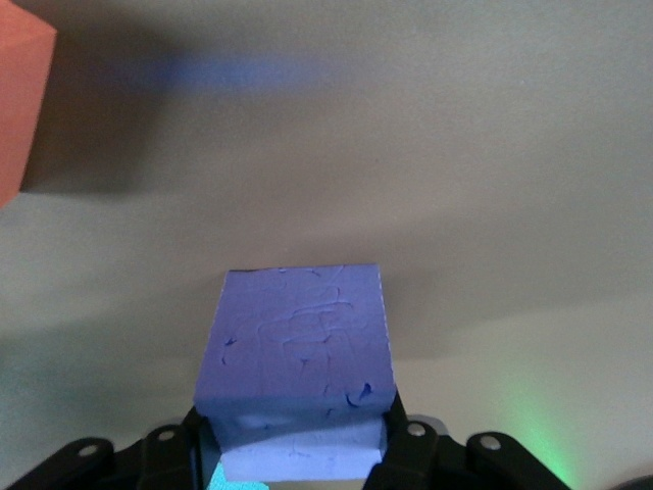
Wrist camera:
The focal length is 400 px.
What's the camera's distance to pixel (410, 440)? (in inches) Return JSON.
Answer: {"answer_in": 4.3}
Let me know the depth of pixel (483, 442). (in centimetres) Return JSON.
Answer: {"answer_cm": 10.5}
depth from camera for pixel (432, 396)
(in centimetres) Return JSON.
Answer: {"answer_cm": 22.8}
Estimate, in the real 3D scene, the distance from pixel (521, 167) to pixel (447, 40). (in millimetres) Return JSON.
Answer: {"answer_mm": 53}
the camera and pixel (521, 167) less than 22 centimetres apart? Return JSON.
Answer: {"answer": true}
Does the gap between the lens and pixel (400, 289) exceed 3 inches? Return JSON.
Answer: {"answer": true}
